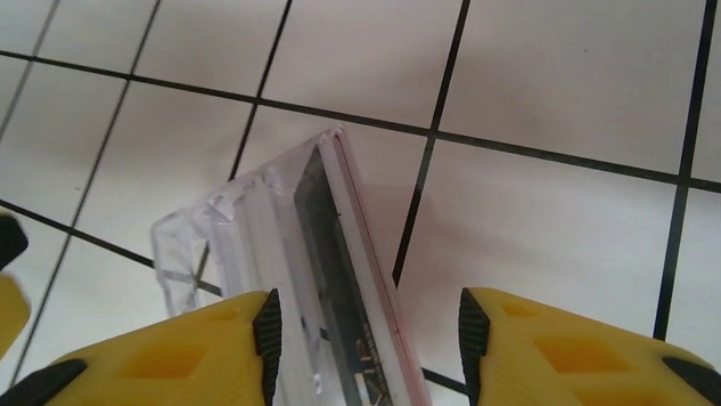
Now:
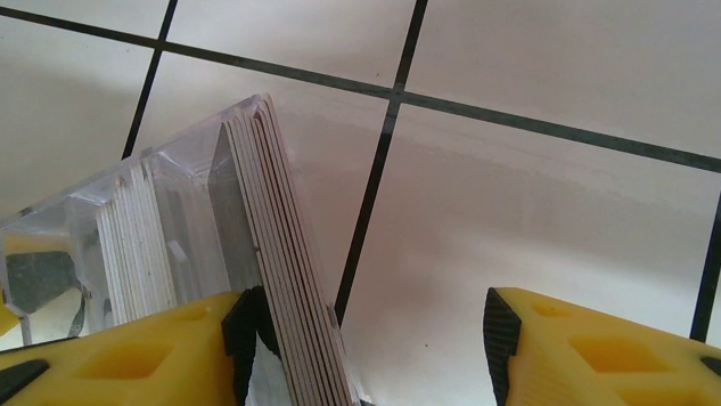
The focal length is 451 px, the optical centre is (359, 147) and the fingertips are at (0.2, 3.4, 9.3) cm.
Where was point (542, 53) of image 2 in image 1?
[537, 100]
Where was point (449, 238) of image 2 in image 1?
[470, 237]
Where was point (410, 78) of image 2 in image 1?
[441, 122]
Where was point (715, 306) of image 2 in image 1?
[673, 300]
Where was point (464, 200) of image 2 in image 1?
[482, 208]
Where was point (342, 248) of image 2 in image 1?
[394, 245]
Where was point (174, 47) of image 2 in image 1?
[268, 102]
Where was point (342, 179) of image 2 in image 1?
[393, 197]
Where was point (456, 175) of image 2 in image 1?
[476, 190]
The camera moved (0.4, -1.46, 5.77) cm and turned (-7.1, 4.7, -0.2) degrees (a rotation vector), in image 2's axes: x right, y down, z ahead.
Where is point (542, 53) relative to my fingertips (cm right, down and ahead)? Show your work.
Same point in image 1: (537, 100)
Lens distortion: small
Without the rotation = (537, 100) rotated by (7.1, -4.7, 0.2) degrees = (499, 45)
Disparity in x = 499 - 542 = -43 px
Pixels from centre = 499 - 359 = 140 px
Depth = (focal length × move right - pixels from centre × move ahead) / disparity = (451 × 0.4 - 140 × 5.77) / (-43) = (180.4 - 807.8) / (-43) = -627.4 / (-43) = 14.6 cm
Right of the camera = (x - centre x) × depth / focal length = (542 - 359) × 14.6 / 451 = 5.9 cm
Down from the camera = (y - centre y) × depth / focal length = (53 - 147) × 14.6 / 451 = -3.0 cm
Offset = (right, down, depth) - fingertips = (5.9, -3.0, 14.6) - (0.2, 3.4, 9.3) = (5.7, -6.4, 5.3) cm
Between the fingers? no
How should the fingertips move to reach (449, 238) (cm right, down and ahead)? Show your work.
Same point in image 1: (470, 237)
Lens distortion: small
Without the rotation = (470, 237) rotated by (7.1, -4.7, 0.2) degrees = (430, 179)
Disparity in y = 179 - 238 = -59 px
Pixels from centre = 179 - 147 = 32 px
Depth = (focal length × move down - pixels from centre × move ahead) / disparity = (451 × (-1.46) - 32 × 5.77) / (-59) = (-658.46 - 184.64) / (-59) = -843.1 / (-59) = 14.3 cm
Right of the camera = (x - centre x) × depth / focal length = (449 - 359) × 14.3 / 451 = 2.9 cm
Down from the camera = (y - centre y) × depth / focal length = (238 - 147) × 14.3 / 451 = 2.9 cm
Offset = (right, down, depth) - fingertips = (2.9, 2.9, 14.3) - (0.2, 3.4, 9.3) = (2.7, -0.5, 5.0) cm
Between the fingers? no
